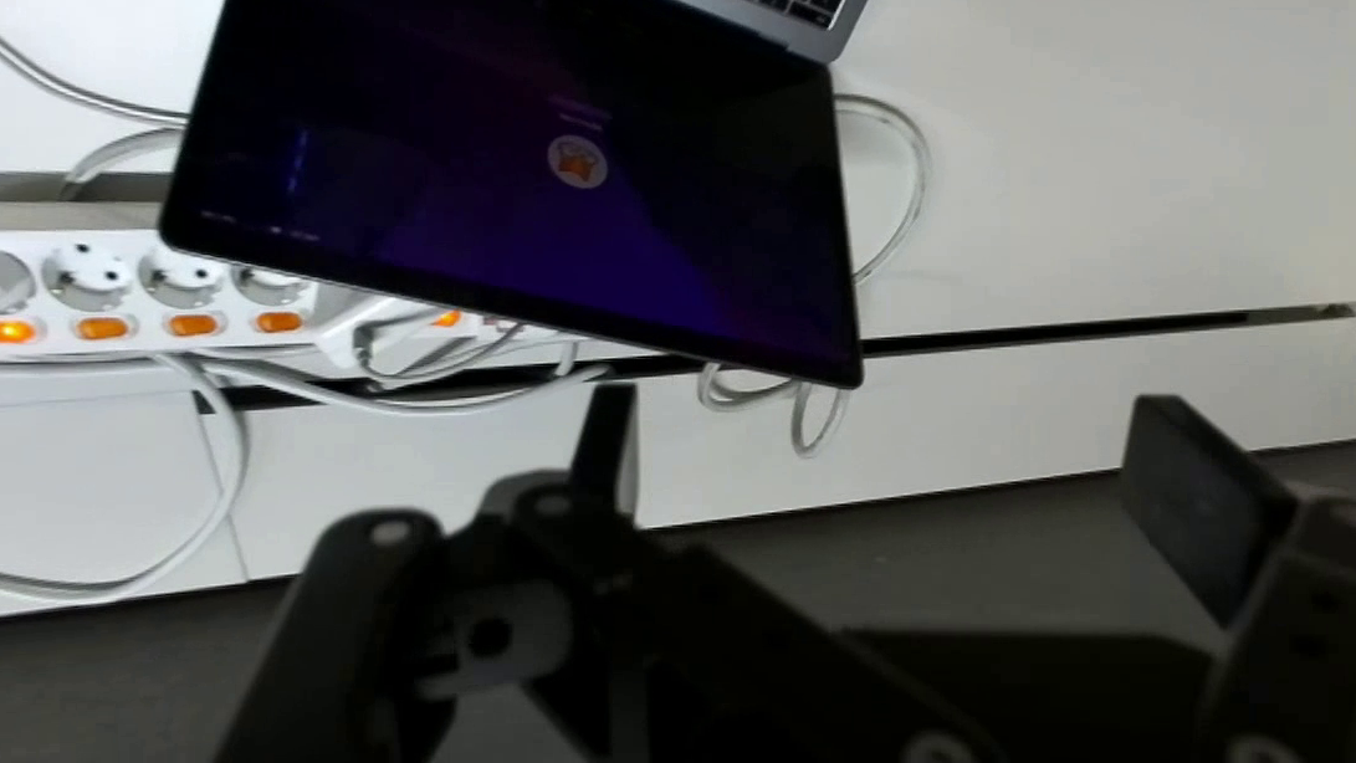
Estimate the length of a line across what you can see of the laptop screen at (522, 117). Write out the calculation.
Actual size: about 30.2 cm
Opposite edges: (210, 52), (843, 185)
Size in the image = sqrt((843 - 210)^2 + (185 - 52)^2) = 647 px
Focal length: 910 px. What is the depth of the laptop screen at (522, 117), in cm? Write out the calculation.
Depth = focal length * actual size / size in the image = 910 * 30.2 / 647 = 42.5 cm
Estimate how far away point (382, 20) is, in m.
0.40
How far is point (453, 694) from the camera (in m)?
0.11
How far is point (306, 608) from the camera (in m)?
0.09
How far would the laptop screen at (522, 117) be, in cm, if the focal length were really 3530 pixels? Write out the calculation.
Depth = focal length * actual size / size in the image = 3530 * 30.2 / 647 = 164.8 cm
